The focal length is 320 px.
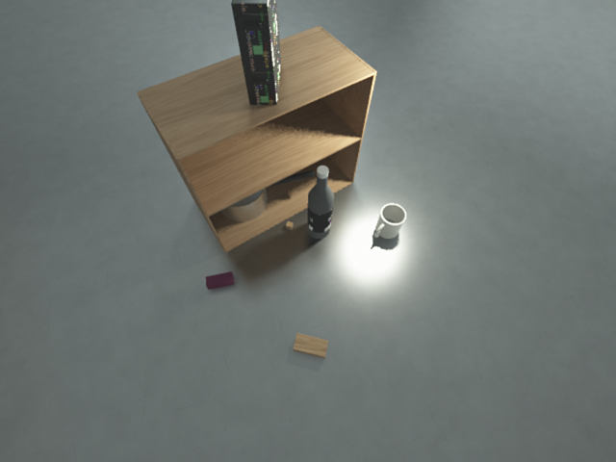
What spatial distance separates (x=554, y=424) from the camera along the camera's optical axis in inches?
31.10

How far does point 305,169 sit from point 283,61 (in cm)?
43.8

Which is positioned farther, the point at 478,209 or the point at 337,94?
the point at 478,209

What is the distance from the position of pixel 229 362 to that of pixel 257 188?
0.482m

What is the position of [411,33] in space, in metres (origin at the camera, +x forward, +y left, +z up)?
(1.655, -0.542, 1.037)

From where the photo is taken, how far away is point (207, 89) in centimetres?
74.6

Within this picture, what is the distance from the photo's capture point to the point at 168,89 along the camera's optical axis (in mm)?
745

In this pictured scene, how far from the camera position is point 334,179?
45.86 inches

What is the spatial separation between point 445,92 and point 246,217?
1066 millimetres

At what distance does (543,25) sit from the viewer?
1696 mm

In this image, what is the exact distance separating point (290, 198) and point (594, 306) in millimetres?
993

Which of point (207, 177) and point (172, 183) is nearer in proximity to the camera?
point (207, 177)

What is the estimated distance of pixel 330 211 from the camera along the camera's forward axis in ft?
3.045

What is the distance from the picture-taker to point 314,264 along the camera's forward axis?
39.49 inches

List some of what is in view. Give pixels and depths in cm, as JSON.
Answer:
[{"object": "block", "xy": [310, 346], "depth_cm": 85.5}, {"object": "box", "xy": [259, 48], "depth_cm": 60.8}, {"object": "bottle", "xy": [320, 205], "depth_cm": 88.2}]

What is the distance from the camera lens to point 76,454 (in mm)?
756

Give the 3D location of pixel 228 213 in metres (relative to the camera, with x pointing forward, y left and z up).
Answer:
(1.037, 0.261, 0.058)
